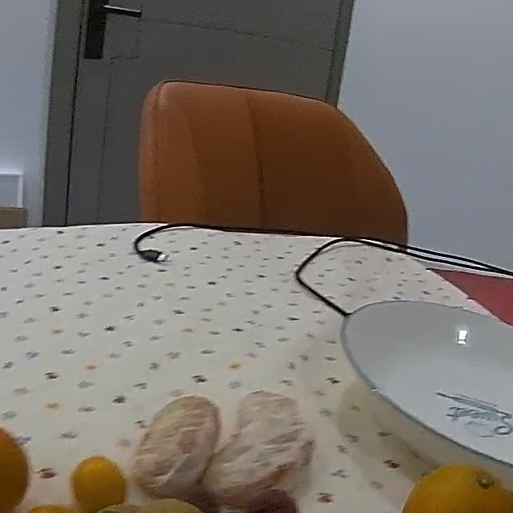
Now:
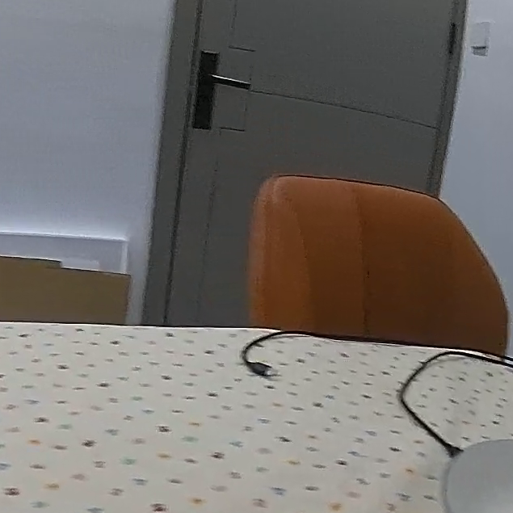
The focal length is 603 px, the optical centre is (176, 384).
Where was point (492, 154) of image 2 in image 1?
[388, 72]
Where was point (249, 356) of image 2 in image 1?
[140, 246]
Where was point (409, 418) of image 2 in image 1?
[306, 293]
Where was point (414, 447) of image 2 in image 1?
[312, 317]
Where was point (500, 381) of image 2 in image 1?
[400, 266]
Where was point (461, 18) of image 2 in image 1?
out of view
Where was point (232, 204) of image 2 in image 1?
[126, 132]
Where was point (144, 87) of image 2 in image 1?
[35, 21]
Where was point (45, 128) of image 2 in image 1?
out of view
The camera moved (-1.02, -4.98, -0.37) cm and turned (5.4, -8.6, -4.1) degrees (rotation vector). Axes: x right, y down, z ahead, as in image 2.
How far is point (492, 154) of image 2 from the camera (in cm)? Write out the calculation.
Match in image 1: (388, 72)
Lens distortion: too large to triangulate
Depth ~ 143.9 cm
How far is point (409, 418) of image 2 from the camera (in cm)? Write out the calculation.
Match in image 1: (306, 293)
Lens distortion: too large to triangulate
Depth ~ 48.9 cm
